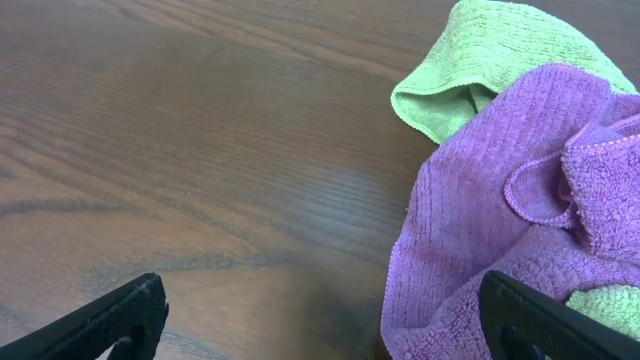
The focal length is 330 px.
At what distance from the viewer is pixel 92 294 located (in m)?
0.177

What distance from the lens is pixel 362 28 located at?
12.75 inches

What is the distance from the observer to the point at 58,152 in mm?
222

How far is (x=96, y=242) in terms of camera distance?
0.631ft

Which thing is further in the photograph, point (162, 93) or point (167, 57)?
point (167, 57)

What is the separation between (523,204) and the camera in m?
0.194

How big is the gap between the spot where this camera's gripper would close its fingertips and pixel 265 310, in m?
0.098

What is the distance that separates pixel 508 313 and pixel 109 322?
0.095 meters

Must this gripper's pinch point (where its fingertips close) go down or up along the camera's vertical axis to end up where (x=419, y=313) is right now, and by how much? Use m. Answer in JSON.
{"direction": "down", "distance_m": 0.040}

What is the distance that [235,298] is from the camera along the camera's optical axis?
0.597 ft

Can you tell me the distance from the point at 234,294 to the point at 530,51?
248 mm

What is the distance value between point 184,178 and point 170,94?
82mm

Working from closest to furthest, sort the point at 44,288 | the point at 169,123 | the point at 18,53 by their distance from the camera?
the point at 44,288, the point at 169,123, the point at 18,53

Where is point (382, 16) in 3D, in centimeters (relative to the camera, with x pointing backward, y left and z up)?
(-33.8, -6.9, 17.0)

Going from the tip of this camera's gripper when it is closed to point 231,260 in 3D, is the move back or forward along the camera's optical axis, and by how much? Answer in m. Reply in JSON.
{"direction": "forward", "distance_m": 0.098}

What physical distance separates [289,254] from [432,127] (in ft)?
0.480

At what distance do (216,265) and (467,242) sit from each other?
0.500 ft

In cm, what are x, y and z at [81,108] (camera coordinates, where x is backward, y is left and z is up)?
(-24.4, 17.9, 5.3)

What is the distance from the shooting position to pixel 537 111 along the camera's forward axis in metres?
0.183

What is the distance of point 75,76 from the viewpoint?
261mm

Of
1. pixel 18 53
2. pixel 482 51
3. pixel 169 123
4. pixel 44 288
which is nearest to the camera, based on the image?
pixel 44 288

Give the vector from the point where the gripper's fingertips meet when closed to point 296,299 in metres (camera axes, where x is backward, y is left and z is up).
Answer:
(-0.089, 0.011, -0.034)

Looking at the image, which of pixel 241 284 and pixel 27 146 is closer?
pixel 241 284

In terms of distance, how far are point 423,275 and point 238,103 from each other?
184 mm

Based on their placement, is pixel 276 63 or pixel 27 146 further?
pixel 276 63

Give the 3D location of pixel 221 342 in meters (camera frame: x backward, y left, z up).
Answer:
(-0.170, 0.050, -0.086)

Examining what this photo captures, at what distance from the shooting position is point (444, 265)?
0.191 m
